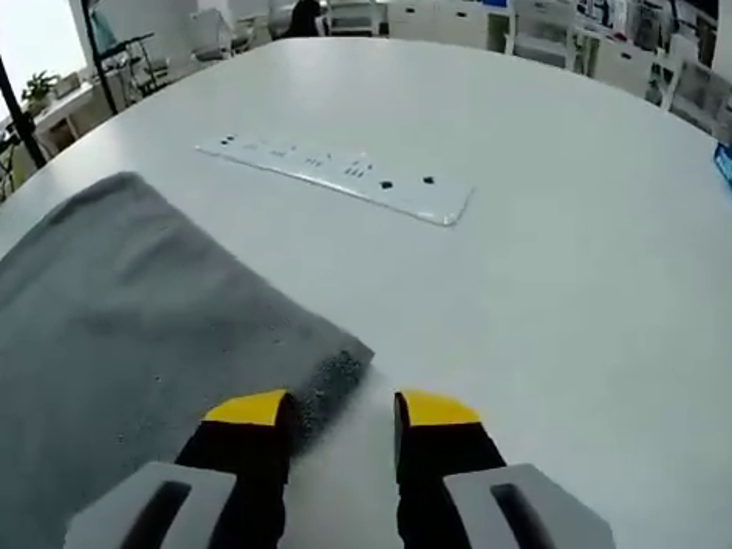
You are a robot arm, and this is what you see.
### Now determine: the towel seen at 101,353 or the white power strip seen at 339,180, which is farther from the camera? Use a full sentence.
Of the two, the towel seen at 101,353 and the white power strip seen at 339,180, the farther is the white power strip.

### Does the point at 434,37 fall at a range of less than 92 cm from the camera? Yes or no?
No.

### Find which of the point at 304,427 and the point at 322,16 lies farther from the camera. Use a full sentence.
Given the point at 304,427 and the point at 322,16, the farther one from the lens is the point at 322,16.

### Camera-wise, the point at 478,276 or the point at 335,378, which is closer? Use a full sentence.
Between the point at 478,276 and the point at 335,378, the one more in the foreground is the point at 335,378.

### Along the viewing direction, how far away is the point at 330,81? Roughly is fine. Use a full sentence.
The distance between the lens and the point at 330,81 is 44 cm.

